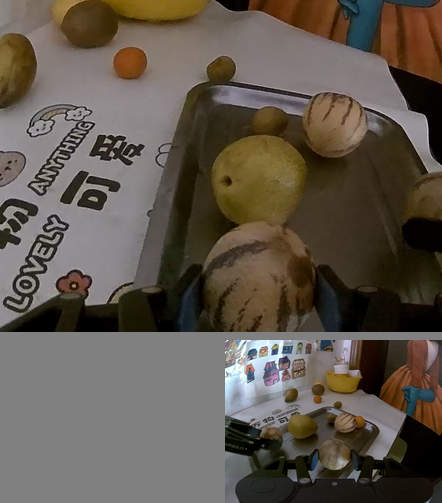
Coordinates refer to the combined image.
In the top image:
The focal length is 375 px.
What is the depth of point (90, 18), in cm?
34.8
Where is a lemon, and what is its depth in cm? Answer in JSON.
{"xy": [69, 3], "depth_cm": 36.7}
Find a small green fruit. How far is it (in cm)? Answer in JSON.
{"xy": [270, 120], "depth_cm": 29.0}
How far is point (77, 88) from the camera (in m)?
0.305
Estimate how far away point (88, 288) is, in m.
0.167
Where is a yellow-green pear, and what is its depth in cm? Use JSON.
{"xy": [258, 178], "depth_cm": 19.1}
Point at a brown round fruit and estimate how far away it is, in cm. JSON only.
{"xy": [88, 23], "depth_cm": 34.9}
